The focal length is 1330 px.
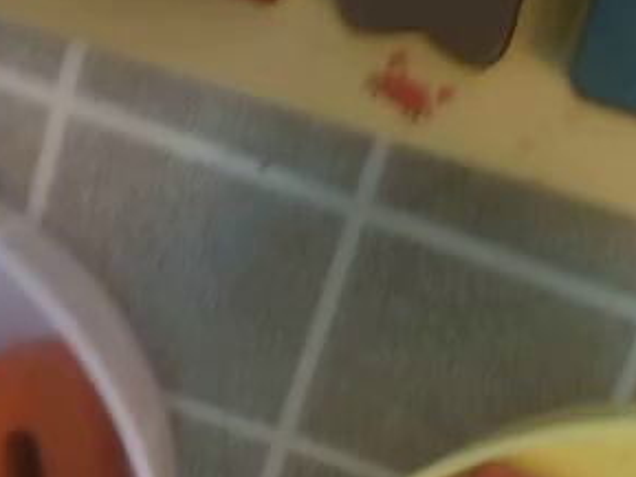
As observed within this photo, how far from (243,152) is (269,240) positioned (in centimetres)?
1.4

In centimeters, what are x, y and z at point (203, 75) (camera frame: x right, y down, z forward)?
(-1.7, -2.4, 19.9)

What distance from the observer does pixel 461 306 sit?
0.667ft

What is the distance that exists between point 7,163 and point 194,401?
0.05 meters

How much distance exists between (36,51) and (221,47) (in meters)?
0.03

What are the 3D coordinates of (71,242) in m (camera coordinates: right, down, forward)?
(-0.038, 0.001, 0.212)

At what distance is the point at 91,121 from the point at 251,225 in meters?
0.03

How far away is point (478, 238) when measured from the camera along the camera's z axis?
0.20 metres

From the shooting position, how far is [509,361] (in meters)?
0.20

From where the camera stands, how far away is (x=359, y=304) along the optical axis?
0.676 feet

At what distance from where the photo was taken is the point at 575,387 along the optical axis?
203 millimetres

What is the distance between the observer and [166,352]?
0.21 metres

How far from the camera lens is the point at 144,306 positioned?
0.21 meters

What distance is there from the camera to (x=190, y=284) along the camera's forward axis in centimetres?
21.0

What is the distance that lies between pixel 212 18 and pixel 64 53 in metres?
0.03

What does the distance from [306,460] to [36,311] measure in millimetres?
49

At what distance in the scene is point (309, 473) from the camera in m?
0.21

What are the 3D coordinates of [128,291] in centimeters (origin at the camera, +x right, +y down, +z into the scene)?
(-3.0, 0.8, 21.2)
